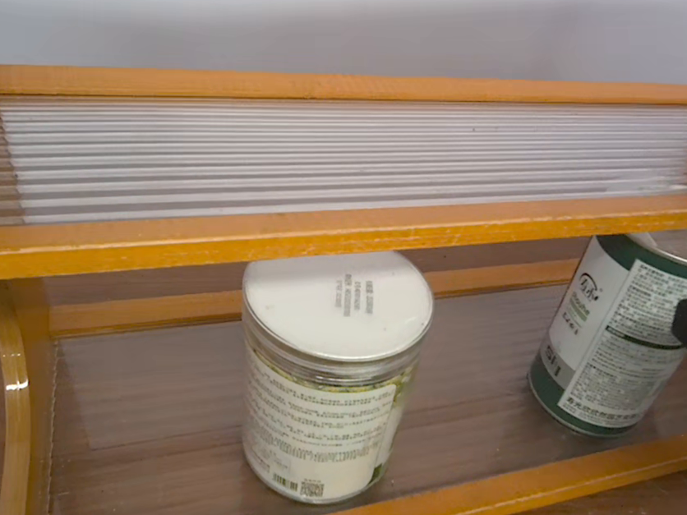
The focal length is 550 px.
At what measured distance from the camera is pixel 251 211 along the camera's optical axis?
0.215 metres

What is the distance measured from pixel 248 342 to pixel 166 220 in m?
0.074

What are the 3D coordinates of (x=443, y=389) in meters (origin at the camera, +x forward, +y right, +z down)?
(0.350, 0.064, 0.082)

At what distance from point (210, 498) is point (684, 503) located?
0.923ft

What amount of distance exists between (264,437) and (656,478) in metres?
0.251

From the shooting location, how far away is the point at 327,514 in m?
0.263

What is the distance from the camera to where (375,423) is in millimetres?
247

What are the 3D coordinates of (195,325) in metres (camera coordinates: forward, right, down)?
(0.368, -0.100, 0.045)

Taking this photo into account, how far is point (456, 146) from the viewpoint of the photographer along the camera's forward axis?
0.948ft

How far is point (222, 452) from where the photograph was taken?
29.7cm

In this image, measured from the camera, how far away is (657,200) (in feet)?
0.850

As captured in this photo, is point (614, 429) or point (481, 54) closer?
point (614, 429)

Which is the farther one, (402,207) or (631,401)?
(631,401)

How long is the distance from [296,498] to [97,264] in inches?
6.17

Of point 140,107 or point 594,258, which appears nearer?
point 140,107

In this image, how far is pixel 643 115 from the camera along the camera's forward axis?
36.3 cm

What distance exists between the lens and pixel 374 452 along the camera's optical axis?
10.28 inches

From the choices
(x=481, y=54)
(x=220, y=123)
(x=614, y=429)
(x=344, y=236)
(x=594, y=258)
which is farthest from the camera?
(x=481, y=54)

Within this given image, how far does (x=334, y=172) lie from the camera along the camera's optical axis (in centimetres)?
24.8

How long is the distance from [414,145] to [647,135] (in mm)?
156

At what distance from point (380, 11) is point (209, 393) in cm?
34.4

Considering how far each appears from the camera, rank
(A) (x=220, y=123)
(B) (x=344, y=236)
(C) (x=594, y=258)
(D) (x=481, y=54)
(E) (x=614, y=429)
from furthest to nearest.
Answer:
(D) (x=481, y=54)
(E) (x=614, y=429)
(C) (x=594, y=258)
(A) (x=220, y=123)
(B) (x=344, y=236)

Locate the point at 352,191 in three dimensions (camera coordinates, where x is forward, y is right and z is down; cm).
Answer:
(23.8, 0.4, -2.4)
